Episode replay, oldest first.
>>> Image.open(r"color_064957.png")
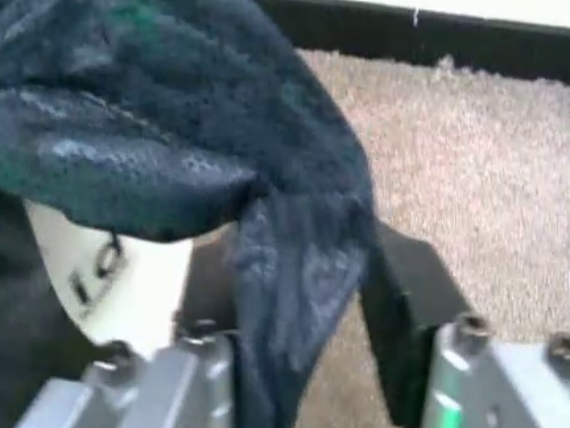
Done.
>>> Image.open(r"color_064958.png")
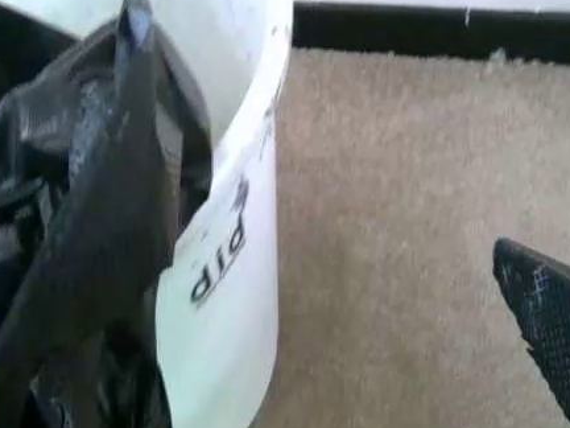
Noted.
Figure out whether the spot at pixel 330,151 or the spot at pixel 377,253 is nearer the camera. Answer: The spot at pixel 377,253.
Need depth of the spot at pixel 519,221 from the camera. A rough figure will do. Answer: 45 cm.
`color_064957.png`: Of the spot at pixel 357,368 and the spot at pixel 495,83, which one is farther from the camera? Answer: The spot at pixel 495,83.
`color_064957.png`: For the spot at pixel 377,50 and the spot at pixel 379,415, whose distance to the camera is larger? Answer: The spot at pixel 377,50.
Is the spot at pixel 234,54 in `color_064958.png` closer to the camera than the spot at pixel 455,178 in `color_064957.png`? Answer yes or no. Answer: Yes.
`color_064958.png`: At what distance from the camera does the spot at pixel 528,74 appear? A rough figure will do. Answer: 54 cm.
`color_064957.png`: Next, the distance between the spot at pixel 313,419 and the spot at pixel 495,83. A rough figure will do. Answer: 37 cm.
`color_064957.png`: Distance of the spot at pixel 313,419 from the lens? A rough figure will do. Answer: 32 cm.
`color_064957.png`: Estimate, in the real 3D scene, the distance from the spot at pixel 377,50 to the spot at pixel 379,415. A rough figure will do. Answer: 32 cm.
